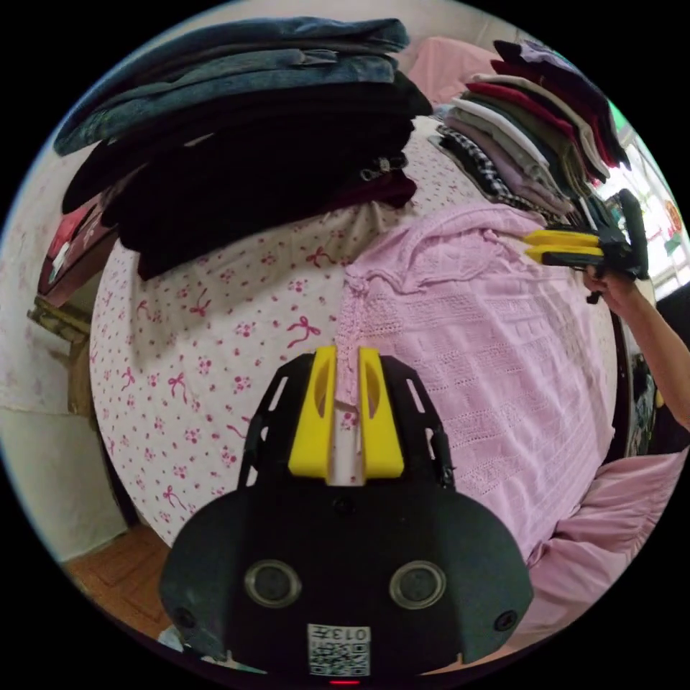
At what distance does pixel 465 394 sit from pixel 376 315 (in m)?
0.14

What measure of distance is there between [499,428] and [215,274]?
0.41 m

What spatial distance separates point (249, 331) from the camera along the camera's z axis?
205 millimetres

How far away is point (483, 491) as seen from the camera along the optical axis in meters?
0.18

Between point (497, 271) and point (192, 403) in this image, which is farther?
point (497, 271)

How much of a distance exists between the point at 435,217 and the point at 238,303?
292 mm

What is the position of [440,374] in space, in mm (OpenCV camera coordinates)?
(105, 26, 214)

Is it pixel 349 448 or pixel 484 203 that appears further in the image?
pixel 484 203

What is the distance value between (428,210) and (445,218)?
0.05m

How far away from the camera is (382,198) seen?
250mm

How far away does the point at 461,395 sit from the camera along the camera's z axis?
0.21 metres

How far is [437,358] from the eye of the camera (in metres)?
0.22

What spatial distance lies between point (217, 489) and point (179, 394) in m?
0.12

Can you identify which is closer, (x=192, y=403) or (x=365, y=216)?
(x=192, y=403)

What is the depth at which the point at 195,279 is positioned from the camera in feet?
0.69

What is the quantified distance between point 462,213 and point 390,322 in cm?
22.9

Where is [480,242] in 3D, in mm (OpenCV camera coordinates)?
(214, -174, 259)

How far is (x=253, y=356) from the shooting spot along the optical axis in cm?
20.0

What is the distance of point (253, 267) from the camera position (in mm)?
221

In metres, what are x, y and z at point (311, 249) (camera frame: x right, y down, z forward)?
(-0.046, -0.127, 0.233)

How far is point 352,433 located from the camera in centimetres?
19.4
